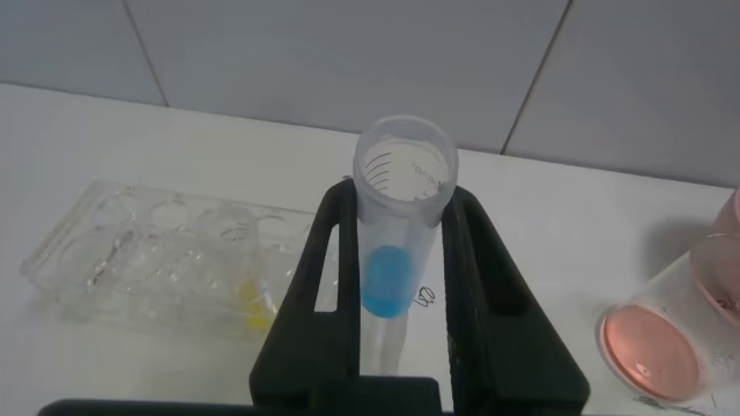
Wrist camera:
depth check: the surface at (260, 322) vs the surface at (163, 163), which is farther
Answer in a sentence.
When the surface at (260, 322) and the surface at (163, 163) are compared by camera distance, the farther is the surface at (163, 163).
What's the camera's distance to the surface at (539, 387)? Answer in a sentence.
The depth at the surface at (539, 387) is 64 mm.
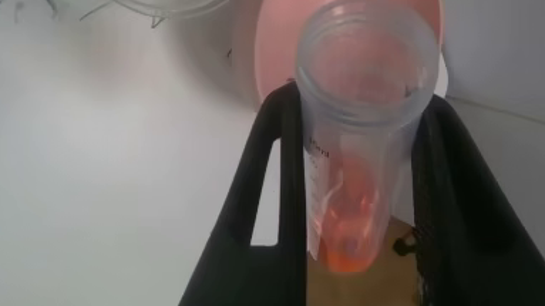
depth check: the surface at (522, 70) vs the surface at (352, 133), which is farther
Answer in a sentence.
When the surface at (522, 70) and the surface at (352, 133) are compared by camera distance, the farther is the surface at (522, 70).
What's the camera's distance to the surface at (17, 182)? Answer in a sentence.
The depth at the surface at (17, 182) is 260 mm.
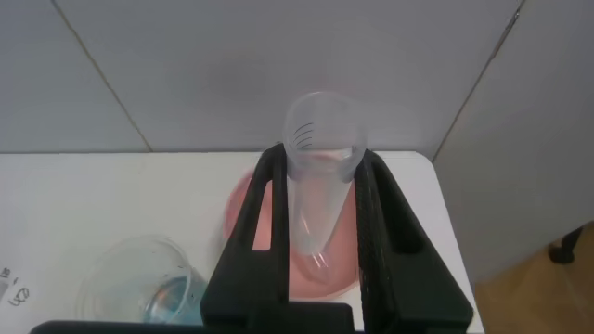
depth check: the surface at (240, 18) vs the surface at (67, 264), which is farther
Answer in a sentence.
When the surface at (240, 18) and the surface at (67, 264) are compared by camera distance, the farther is the surface at (67, 264).
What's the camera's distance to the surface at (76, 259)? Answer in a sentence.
The depth at the surface at (76, 259) is 335 mm.
